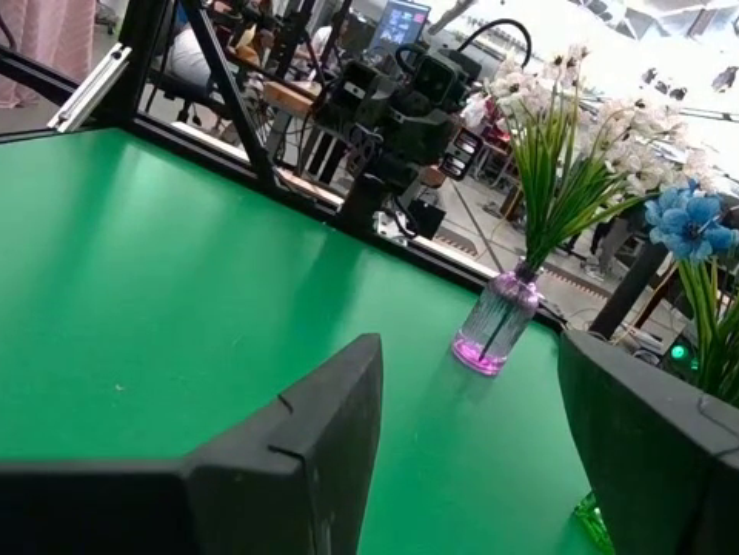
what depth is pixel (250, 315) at It's about 442 mm away.
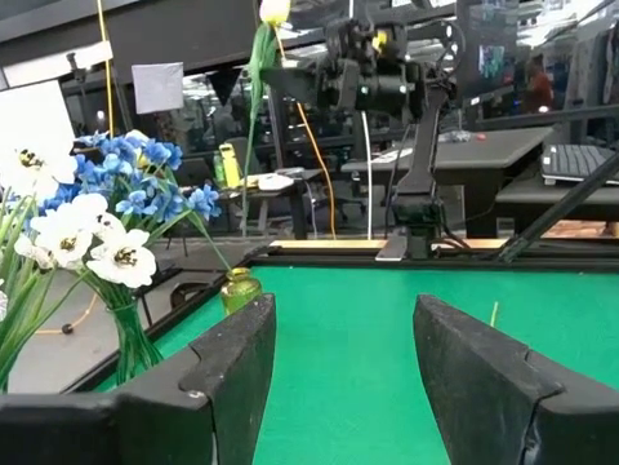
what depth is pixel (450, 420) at It's about 84 mm away.
